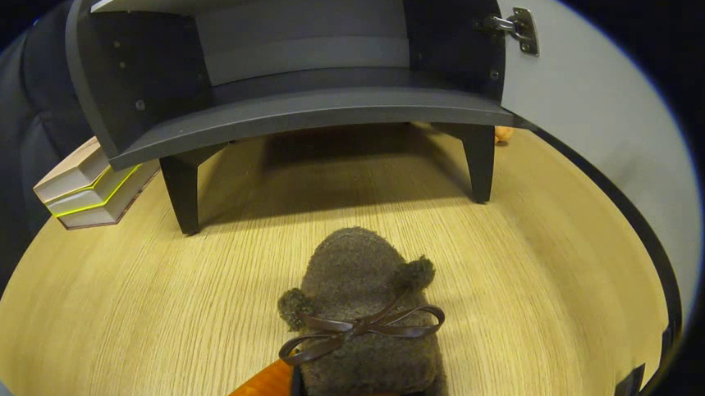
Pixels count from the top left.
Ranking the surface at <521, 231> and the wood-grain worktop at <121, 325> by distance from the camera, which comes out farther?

surface at <521, 231>

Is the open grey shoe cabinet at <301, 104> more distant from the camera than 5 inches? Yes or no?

Yes.

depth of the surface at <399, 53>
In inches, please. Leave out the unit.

15.9

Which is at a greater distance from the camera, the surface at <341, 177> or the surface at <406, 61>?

surface at <406, 61>

